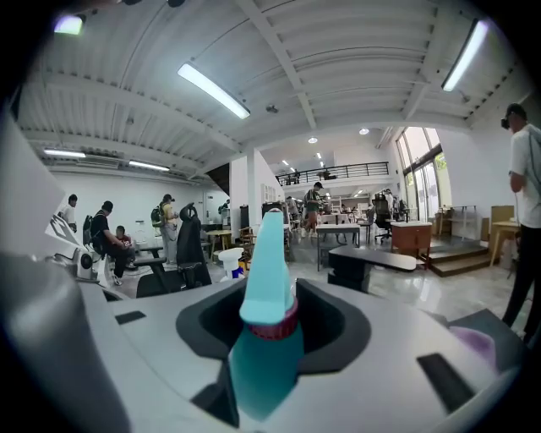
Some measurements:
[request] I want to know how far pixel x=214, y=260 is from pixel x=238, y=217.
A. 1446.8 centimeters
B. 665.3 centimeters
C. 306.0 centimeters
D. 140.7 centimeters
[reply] D
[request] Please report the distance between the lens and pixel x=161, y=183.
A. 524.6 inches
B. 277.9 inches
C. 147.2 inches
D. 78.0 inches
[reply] C
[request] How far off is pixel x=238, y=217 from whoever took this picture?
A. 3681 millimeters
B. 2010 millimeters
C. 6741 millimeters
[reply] A
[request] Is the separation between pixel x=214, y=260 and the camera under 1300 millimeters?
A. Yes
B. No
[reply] B
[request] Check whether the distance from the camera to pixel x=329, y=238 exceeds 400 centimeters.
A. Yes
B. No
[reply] B
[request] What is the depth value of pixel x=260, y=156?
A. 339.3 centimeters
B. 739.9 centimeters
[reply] A
